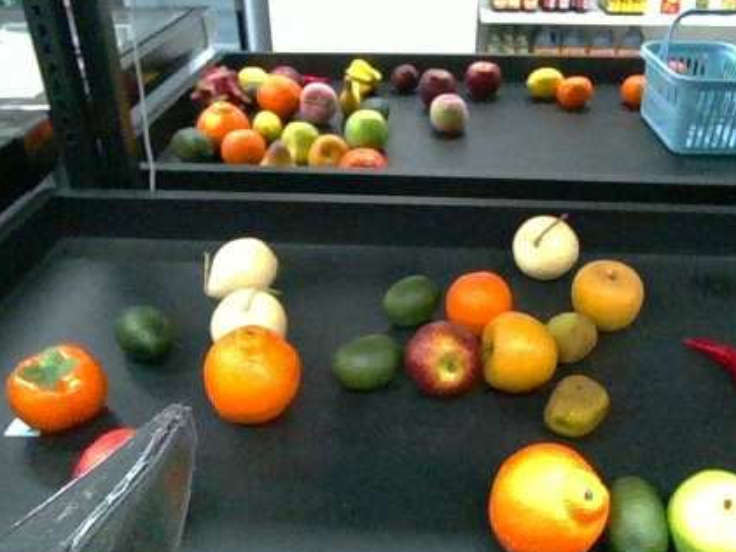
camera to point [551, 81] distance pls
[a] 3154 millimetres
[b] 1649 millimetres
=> b
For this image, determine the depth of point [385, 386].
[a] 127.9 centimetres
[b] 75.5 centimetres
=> b
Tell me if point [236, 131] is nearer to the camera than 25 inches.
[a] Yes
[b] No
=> b
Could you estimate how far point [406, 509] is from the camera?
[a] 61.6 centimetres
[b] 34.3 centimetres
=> a
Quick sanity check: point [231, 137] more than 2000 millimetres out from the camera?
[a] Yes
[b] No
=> b
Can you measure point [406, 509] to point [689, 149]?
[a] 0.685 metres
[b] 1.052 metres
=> b
